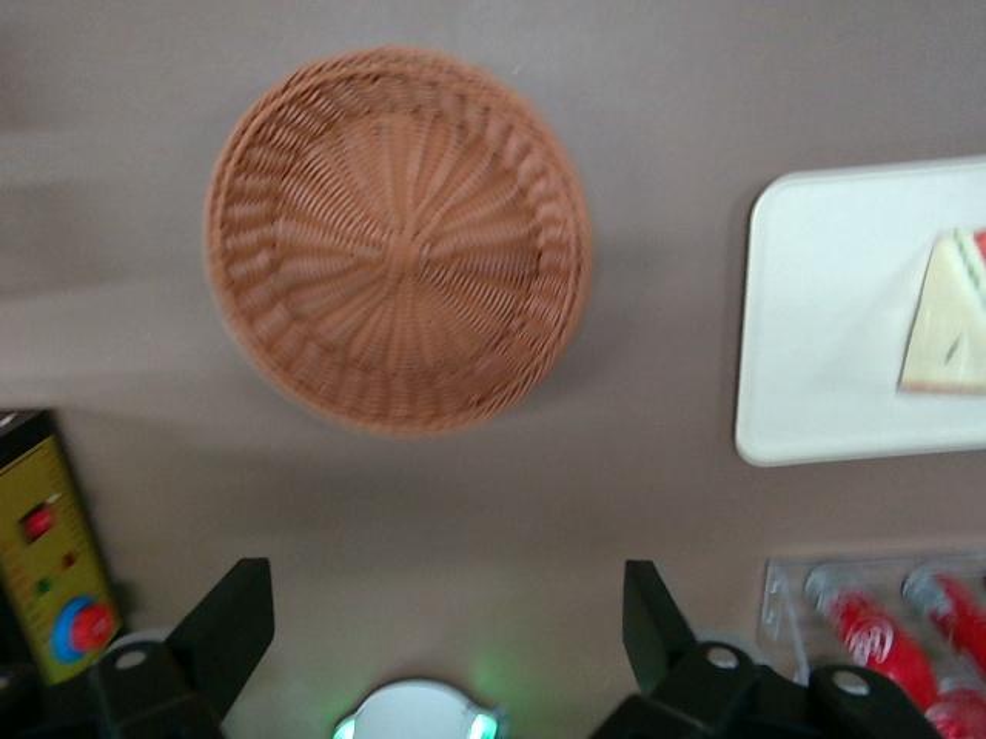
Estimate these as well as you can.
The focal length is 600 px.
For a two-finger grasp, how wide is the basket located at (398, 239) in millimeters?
287
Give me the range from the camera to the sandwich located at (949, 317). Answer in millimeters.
536
